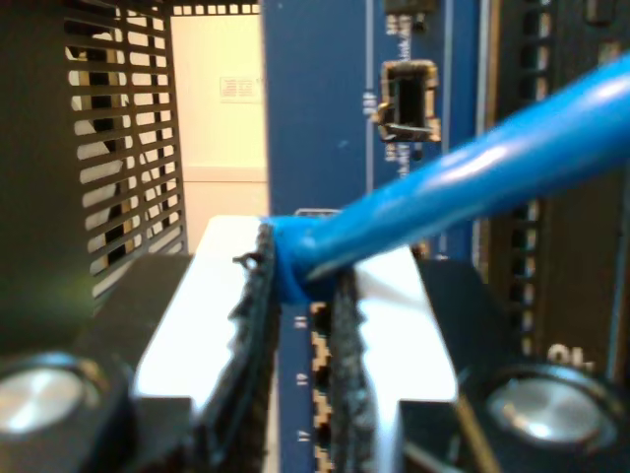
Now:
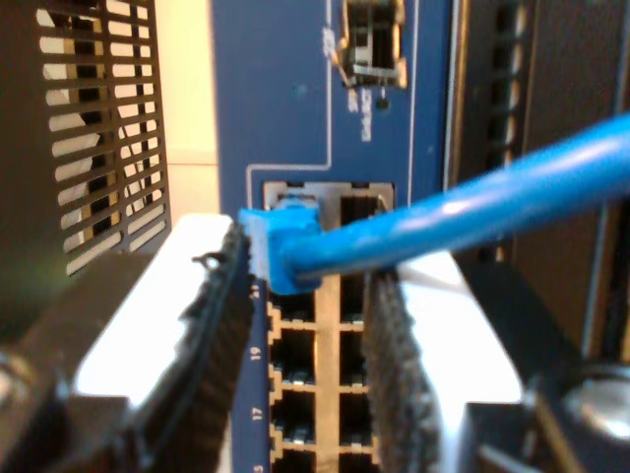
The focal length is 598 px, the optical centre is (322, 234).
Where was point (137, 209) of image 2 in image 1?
[156, 232]
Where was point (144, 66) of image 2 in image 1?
[161, 94]
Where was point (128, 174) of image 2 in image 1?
[148, 198]
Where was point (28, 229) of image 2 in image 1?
[58, 253]
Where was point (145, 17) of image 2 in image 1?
[162, 47]
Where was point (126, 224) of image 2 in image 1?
[147, 246]
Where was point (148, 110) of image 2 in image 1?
[165, 136]
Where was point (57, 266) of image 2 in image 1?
[84, 288]
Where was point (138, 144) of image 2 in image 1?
[156, 169]
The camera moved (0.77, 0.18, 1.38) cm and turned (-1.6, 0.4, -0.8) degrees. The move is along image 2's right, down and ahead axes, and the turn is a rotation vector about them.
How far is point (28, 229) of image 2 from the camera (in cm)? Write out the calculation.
Same point in image 1: (58, 253)
Lens distortion: small
Corrected for the turn = (58, 253) rotated by (1.6, -0.4, 0.8) degrees = (53, 233)
Parallax in x = 53 - 28 = 25 px
Pixels from centre = 53 - 322 = -269 px
Depth = (focal length × move right - pixels from centre × move ahead) / parallax = (598 × 0.77 - (-269) × 1.38) / 25 = (460.46 - (-371.22)) / 25 = 831.68 / 25 = 33.3 cm
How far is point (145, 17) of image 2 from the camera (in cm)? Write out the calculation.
Same point in image 1: (162, 47)
Lens distortion: small
Corrected for the turn = (162, 47) rotated by (1.6, -0.4, 0.8) degrees = (159, 26)
Parallax in x = 159 - 145 = 14 px
Pixels from centre = 159 - 322 = -163 px
Depth = (focal length × move right - pixels from centre × move ahead) / parallax = (598 × 0.77 - (-163) × 1.38) / 14 = (460.46 - (-224.94)) / 14 = 685.4 / 14 = 49.0 cm
